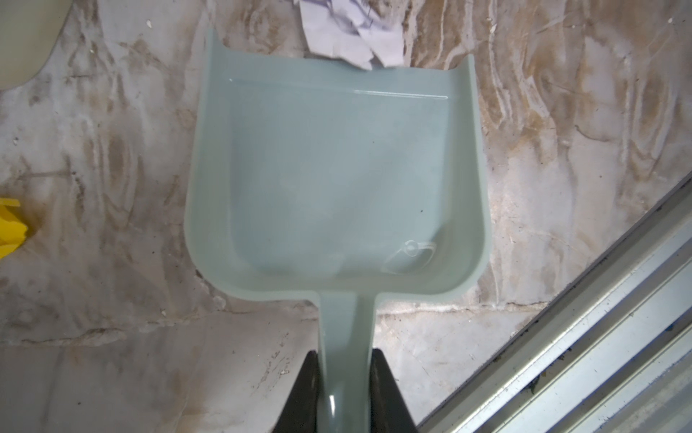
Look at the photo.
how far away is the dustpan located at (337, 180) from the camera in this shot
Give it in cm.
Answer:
12.2
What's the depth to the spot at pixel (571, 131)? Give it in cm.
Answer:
13.3
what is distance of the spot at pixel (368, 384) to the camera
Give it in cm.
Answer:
8.3
